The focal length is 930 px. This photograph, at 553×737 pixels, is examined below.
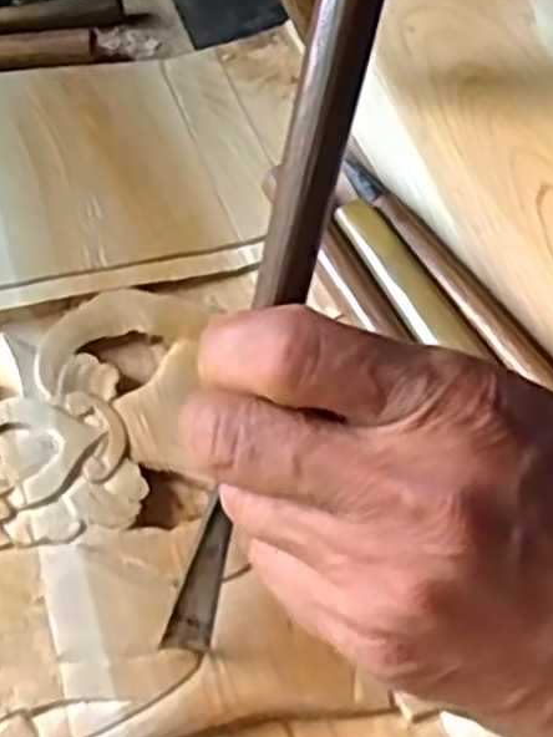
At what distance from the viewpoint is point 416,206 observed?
410 millimetres

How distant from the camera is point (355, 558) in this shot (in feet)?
0.766

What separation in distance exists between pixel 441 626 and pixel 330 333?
7.0 cm

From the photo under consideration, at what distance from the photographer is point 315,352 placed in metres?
0.222

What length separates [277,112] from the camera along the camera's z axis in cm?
45.2

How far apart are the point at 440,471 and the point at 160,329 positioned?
0.169 meters

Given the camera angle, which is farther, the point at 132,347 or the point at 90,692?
the point at 132,347

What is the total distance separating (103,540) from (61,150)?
0.606 feet

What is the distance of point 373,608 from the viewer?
0.233 m

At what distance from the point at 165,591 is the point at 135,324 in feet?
0.344

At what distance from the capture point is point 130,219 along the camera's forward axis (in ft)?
1.294

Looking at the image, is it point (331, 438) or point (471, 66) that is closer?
point (331, 438)

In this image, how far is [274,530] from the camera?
0.814ft

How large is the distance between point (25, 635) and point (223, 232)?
0.610 feet

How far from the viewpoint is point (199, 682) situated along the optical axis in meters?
0.294

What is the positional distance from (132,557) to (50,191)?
167 mm

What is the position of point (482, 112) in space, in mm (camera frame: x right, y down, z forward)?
(96, -119, 431)

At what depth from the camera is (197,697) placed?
291mm

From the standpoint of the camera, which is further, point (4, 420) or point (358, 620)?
point (4, 420)

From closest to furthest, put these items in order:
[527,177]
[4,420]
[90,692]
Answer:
[90,692]
[4,420]
[527,177]

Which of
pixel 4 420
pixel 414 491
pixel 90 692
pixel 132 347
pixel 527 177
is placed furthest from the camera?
pixel 527 177

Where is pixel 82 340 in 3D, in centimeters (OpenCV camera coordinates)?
(-7.4, -1.1, 35.3)

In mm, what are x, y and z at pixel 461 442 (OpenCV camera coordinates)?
(42, 16, 225)
